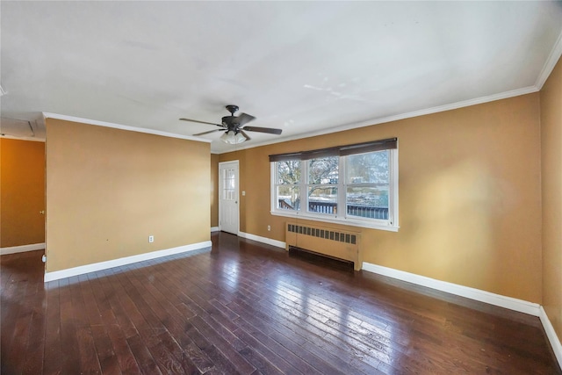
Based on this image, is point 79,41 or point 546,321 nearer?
point 79,41

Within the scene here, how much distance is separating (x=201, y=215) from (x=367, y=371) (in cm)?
423

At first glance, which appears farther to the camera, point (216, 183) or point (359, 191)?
point (216, 183)

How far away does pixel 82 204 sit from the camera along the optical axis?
3.55 m

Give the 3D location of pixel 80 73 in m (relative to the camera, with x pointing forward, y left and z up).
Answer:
(2.11, 1.93, 1.10)

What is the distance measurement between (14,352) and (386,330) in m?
3.32

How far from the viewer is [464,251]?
2.81 meters

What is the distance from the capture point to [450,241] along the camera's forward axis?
2.92 meters

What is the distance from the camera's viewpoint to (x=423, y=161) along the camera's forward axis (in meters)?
3.15

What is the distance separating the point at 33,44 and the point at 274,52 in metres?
1.83

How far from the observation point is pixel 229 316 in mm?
2396

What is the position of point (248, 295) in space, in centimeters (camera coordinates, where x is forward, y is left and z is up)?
(284, 42, -140)

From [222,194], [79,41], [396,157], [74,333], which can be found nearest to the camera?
[79,41]

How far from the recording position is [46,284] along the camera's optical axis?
3.17 m

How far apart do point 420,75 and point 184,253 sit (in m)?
4.83

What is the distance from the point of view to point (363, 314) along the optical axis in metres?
2.43

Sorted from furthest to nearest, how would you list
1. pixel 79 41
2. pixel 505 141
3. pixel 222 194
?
1. pixel 222 194
2. pixel 505 141
3. pixel 79 41

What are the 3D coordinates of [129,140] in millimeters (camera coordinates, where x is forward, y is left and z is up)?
(4043, 2789, 873)

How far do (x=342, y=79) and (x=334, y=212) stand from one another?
8.49 feet

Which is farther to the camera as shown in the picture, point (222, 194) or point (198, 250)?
point (222, 194)

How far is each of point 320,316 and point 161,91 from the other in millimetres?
3089

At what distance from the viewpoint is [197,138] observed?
4.89 metres

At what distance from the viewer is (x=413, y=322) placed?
229cm
